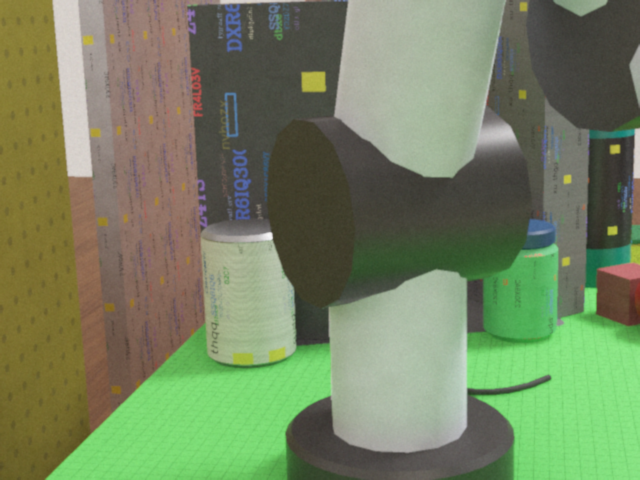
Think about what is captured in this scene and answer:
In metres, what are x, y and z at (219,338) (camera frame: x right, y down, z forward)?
(-0.081, 0.080, 0.854)

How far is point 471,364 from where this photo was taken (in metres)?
0.848

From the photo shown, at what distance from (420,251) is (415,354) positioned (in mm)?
64

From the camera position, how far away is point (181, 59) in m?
2.318

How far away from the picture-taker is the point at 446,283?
59.6 cm

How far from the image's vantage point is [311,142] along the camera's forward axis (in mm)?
574

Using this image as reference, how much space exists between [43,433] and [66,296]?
175 mm

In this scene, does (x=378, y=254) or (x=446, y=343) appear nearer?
(x=378, y=254)

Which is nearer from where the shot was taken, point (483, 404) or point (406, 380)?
point (406, 380)

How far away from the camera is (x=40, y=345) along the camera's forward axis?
1.281 m

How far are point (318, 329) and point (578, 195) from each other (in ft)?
0.857

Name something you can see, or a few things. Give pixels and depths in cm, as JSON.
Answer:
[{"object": "cube", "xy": [618, 293], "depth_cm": 93.5}, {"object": "can", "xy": [246, 296], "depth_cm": 83.7}]

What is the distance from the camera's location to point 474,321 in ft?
3.139

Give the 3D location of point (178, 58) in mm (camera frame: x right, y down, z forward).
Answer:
(-308, -396, 2299)

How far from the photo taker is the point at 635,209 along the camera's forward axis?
15.285ft

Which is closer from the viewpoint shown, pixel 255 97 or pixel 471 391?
pixel 471 391

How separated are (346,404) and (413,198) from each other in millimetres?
136

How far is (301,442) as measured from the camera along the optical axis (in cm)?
62.6
